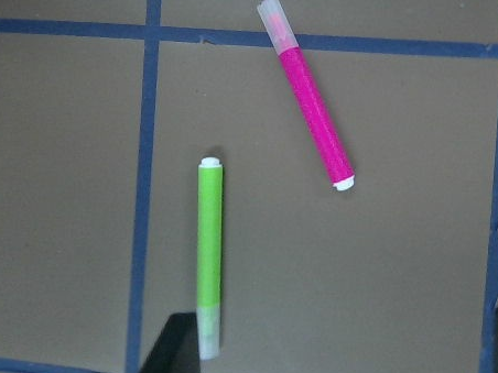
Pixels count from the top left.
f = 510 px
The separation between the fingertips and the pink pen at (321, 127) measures 0.19 meters.
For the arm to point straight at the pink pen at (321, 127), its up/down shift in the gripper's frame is 0.05 meters up.
